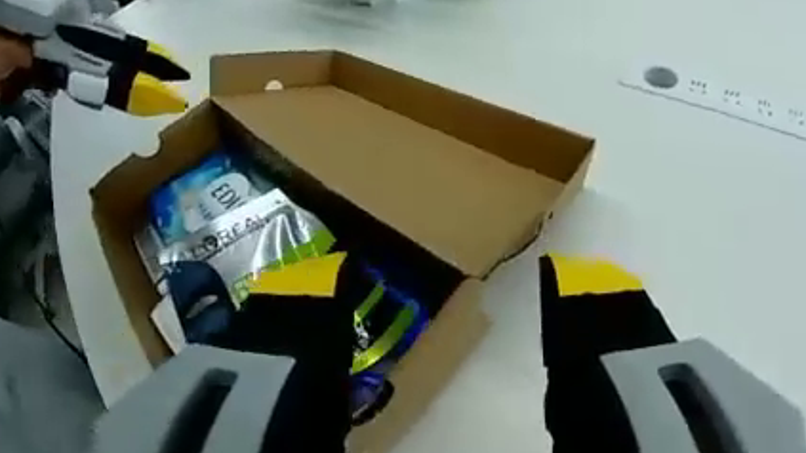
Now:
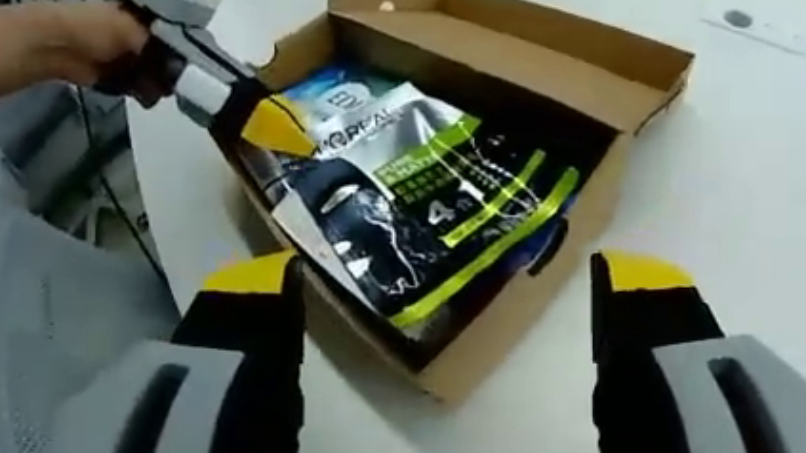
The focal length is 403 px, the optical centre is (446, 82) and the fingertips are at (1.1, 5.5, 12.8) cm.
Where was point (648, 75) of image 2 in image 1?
[543, 164]
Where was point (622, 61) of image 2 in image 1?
[514, 148]
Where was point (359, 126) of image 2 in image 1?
[231, 229]
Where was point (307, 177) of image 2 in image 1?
[180, 279]
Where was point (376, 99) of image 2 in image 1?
[251, 200]
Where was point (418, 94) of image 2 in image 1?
[286, 200]
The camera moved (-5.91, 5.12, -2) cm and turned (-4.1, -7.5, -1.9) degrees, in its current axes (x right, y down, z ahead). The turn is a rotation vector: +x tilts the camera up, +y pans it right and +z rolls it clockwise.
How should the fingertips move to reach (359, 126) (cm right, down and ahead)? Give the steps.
Same point in image 1: (231, 229)
Lens distortion: too large to triangulate
Depth by eye ~ 27.5 cm
Right of the camera ~ -6.1 cm
Down from the camera ~ 3.0 cm
Offset = (right, down, depth) - fingertips = (-6.1, 3.0, 27.5) - (1.1, 5.5, 12.8) = (-7.2, -2.5, 14.7) cm
Between the fingers? no
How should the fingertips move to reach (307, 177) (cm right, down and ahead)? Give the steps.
Same point in image 1: (180, 279)
Lens distortion: too large to triangulate
Depth by eye ~ 23.6 cm
Right of the camera ~ -8.6 cm
Down from the camera ~ 5.9 cm
Offset = (right, down, depth) - fingertips = (-8.6, 5.9, 23.6) - (1.1, 5.5, 12.8) = (-9.7, 0.4, 10.8) cm
Between the fingers? no
